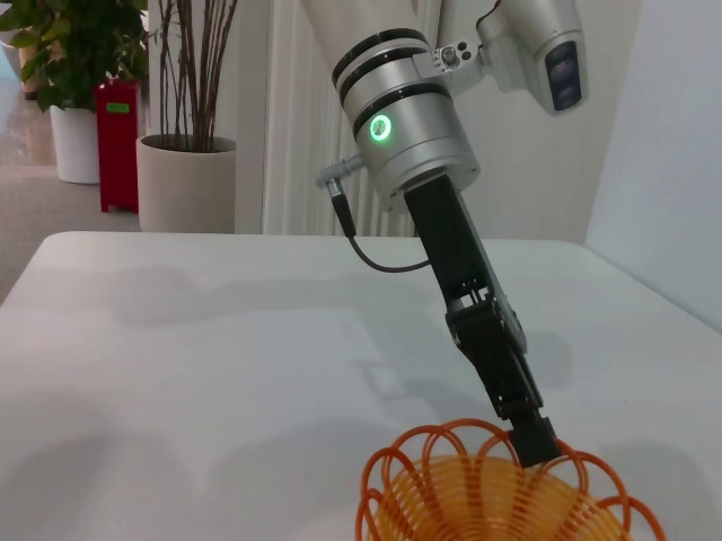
| true distance the point at (32, 23) to the red bin at pixel (119, 157) (m) | 0.8 |
| viewer distance to the red bin at pixel (119, 157) (m) | 3.3 |
| Distance (the basket at pixel (496, 496), the point at (315, 333)) (m) | 0.2 |
| less depth (the basket at pixel (496, 496) vs the point at (580, 372)) | basket at pixel (496, 496) |
| estimated depth of the point at (253, 203) (m) | 2.3 |
| camera depth of the point at (202, 135) (m) | 2.7 |
| farther from viewpoint the point at (315, 333) vs the point at (160, 417) | point at (315, 333) |
